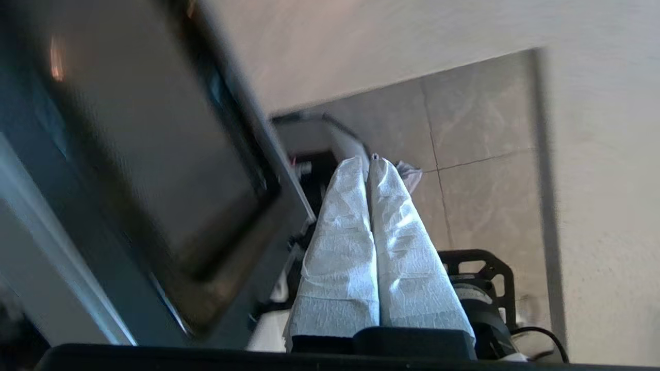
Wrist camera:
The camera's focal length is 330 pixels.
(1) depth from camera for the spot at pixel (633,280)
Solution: about 38.9 centimeters
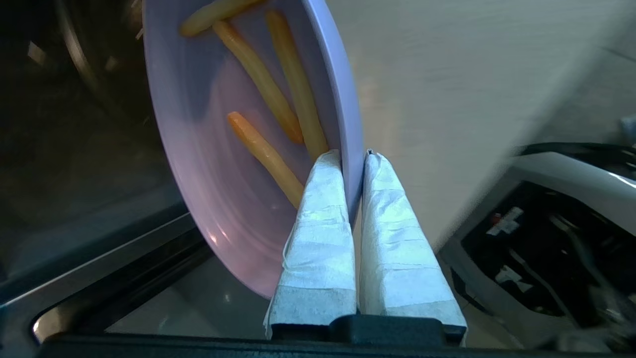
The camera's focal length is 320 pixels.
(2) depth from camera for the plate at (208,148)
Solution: about 21.8 centimeters
